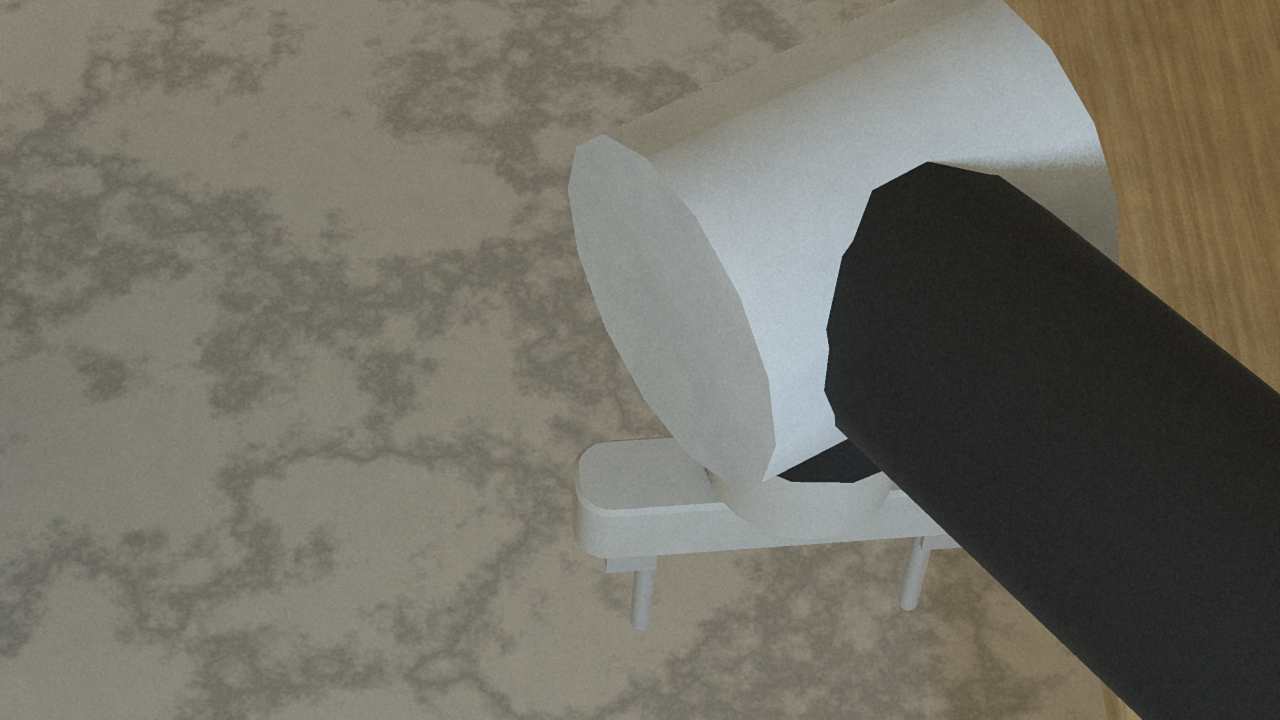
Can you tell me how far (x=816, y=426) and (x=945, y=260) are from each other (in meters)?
0.06

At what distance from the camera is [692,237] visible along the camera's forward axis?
0.75 meters

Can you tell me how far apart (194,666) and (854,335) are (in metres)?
1.26

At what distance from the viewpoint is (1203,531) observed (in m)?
0.66

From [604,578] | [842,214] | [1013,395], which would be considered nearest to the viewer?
[1013,395]

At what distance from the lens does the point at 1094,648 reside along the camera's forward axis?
684 mm

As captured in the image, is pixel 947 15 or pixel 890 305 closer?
pixel 890 305

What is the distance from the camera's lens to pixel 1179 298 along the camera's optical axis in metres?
1.32

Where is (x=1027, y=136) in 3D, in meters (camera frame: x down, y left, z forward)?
(-0.060, -0.104, 0.772)

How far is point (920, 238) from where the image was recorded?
741mm

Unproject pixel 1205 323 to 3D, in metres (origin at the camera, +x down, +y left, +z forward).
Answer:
(-0.017, -0.258, 1.306)

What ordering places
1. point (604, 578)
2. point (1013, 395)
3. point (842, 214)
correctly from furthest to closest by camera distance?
point (604, 578) > point (842, 214) > point (1013, 395)

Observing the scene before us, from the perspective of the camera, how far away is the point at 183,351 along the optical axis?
2.10m

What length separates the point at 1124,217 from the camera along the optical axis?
53.01 inches

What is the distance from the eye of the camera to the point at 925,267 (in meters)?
0.73

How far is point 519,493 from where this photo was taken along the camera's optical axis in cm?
201.9

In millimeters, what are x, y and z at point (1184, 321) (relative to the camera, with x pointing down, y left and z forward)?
(-10, -138, 723)

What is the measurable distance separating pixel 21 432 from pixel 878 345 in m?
1.41

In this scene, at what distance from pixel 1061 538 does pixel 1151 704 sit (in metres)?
0.04

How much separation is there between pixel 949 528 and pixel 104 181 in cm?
155.9

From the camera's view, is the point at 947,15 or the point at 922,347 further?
the point at 947,15

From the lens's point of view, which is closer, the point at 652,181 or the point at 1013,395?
the point at 1013,395

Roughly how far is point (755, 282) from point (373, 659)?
4.033 ft
